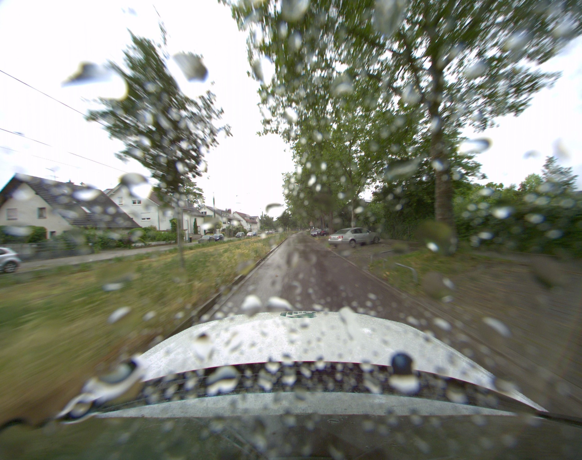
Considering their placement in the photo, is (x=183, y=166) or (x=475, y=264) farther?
(x=475, y=264)

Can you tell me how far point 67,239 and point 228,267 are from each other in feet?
83.6

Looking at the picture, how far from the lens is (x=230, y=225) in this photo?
71628 millimetres

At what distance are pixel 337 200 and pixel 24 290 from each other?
144ft

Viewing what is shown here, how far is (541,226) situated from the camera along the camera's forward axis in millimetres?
8091

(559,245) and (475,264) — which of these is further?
(559,245)

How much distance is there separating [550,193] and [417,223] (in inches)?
580

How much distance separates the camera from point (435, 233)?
8300 millimetres

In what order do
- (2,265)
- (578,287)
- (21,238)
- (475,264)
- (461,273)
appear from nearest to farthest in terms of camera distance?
(578,287) < (461,273) < (475,264) < (2,265) < (21,238)

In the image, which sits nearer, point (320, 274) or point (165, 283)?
point (165, 283)

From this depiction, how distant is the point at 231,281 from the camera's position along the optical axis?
604 cm

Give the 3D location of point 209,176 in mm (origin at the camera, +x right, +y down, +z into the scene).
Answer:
(-2368, -1416, 5999)

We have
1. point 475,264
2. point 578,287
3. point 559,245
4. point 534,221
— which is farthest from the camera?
point 534,221

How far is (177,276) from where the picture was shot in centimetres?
505

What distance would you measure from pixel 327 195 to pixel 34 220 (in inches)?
1416

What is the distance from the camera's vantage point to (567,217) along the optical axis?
23.8 ft

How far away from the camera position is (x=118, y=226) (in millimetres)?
30154

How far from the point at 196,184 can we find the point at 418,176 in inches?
657

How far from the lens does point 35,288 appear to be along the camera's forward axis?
6.67 meters

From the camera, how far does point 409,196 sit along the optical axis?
17.0 metres

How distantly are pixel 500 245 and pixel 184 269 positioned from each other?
12846 mm

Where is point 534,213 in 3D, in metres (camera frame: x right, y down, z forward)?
(9.25, -0.58, 8.43)

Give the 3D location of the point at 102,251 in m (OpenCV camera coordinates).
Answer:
(-21.61, 2.50, 24.38)
